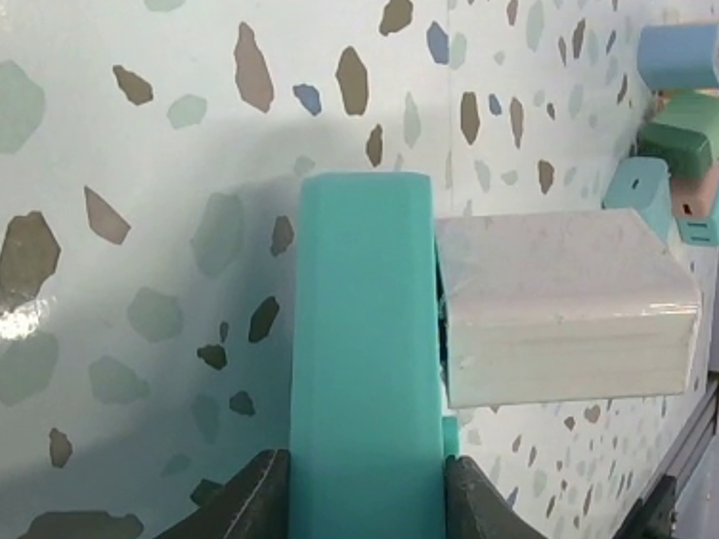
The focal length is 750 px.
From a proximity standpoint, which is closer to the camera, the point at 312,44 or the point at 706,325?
the point at 312,44

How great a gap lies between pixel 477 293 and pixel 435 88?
0.12 m

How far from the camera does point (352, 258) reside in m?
0.16

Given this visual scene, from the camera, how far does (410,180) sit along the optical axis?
0.565 ft

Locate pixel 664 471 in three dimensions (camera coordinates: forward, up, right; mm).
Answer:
(619, -175, 266)

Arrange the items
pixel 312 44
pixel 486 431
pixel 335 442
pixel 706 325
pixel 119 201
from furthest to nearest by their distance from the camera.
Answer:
pixel 706 325
pixel 486 431
pixel 312 44
pixel 119 201
pixel 335 442

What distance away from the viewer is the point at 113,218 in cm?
16.0

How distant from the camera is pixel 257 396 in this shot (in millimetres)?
200

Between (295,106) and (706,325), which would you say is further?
(706,325)

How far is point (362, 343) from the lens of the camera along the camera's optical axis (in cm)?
15.1

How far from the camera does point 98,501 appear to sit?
0.531 feet

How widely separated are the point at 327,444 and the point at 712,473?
0.79 metres

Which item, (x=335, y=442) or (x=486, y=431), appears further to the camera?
(x=486, y=431)

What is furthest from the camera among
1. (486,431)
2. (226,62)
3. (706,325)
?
(706,325)

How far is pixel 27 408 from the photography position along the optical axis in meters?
0.15

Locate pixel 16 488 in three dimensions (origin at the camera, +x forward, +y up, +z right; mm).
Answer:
(147, -43, -67)

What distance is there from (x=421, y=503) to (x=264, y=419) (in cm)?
7.9

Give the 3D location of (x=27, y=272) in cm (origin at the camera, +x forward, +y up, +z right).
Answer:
(14.6, -0.1, -6.3)

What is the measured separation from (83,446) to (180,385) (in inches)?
1.09

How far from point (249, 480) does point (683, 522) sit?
69.2cm

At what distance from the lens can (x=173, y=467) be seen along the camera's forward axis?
0.585 feet

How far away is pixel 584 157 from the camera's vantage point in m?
0.38

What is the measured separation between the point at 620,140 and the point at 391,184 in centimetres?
28.9
